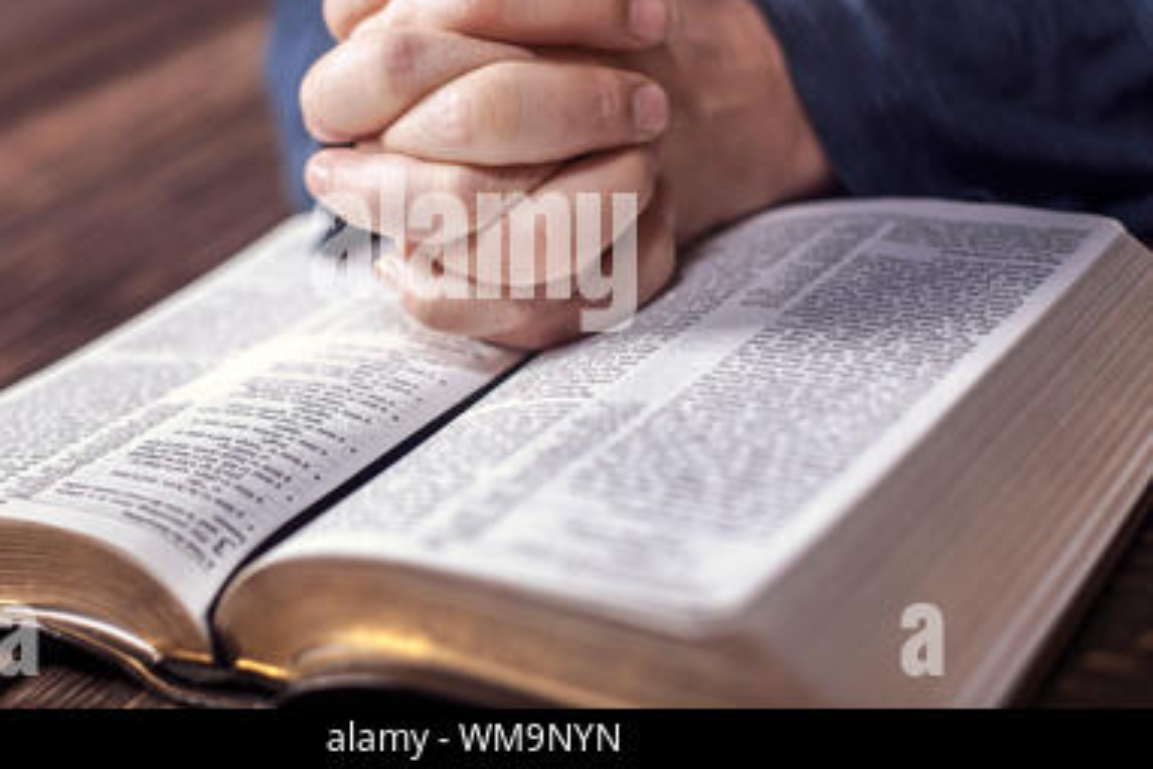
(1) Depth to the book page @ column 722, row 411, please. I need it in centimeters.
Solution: 38.3
